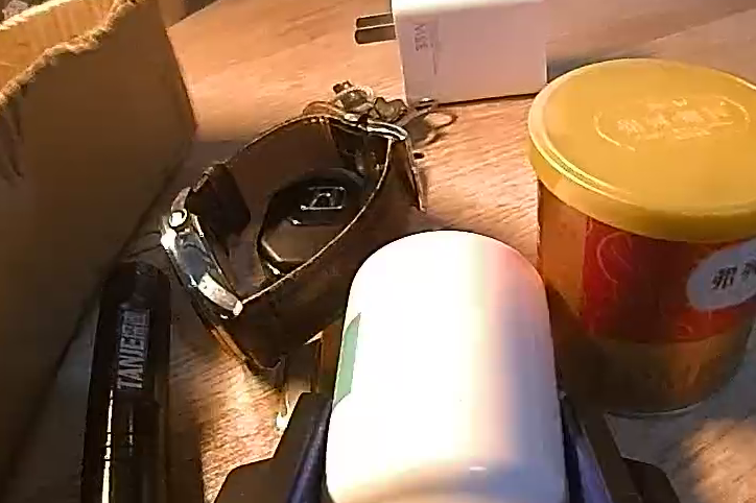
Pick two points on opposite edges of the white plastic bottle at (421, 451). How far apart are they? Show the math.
Actual span ~ 3.7 cm
Edge pixels: (325, 456), (564, 444)
Span in the image = sqrt((564 - 325)**2 + (456 - 444)**2) = 239 px
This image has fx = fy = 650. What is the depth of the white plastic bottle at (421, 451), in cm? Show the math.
Distance = focal length * actual span / span in the image = 650 * 3.7 / 239 = 10.1 cm
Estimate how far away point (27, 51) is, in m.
0.216
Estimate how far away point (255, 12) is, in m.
0.360
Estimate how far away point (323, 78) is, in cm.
27.9
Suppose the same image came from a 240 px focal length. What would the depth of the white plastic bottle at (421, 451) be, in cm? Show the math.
Distance = focal length * actual span / span in the image = 240 * 3.7 / 239 = 3.7 cm
